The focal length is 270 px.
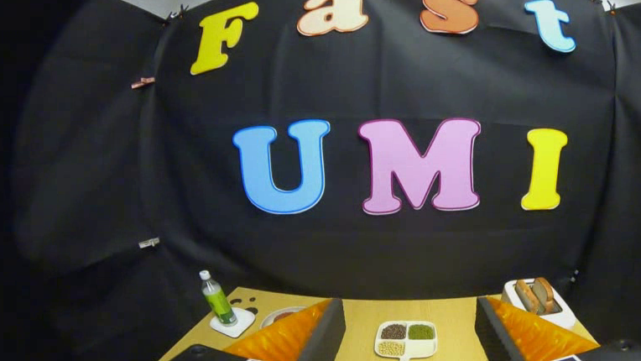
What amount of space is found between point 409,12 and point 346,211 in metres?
0.73

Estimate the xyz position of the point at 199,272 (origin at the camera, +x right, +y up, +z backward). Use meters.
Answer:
(-0.571, -0.431, -1.079)

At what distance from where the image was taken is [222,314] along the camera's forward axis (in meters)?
0.72

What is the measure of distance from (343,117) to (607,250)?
45.47 inches

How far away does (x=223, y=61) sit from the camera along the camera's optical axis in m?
0.83

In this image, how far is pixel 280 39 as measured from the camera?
0.76m

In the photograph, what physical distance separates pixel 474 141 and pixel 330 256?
632 millimetres

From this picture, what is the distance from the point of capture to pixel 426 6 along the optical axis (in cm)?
63.2

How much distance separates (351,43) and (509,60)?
0.49m

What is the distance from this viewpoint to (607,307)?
0.51m

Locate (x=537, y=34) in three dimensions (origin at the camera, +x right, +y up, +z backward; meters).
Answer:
(0.638, 0.585, -0.569)

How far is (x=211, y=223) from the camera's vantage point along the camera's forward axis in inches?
39.71

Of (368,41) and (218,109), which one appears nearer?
(368,41)

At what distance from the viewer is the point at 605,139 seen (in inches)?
23.48

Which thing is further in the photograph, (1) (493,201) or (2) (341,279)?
(2) (341,279)

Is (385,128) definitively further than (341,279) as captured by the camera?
No

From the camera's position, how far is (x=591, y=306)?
23.35 inches

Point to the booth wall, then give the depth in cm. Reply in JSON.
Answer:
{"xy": [406, 252], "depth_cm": 83.5}
